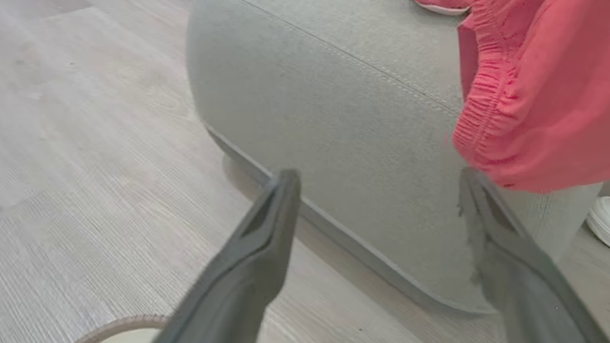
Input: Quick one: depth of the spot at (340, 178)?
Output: Approximately 0.477m
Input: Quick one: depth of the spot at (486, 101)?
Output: Approximately 0.205m
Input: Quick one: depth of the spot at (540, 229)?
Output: Approximately 0.355m
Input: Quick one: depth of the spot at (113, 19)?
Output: Approximately 1.150m
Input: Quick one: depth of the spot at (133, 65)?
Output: Approximately 0.994m
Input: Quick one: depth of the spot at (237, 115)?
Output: Approximately 0.577m
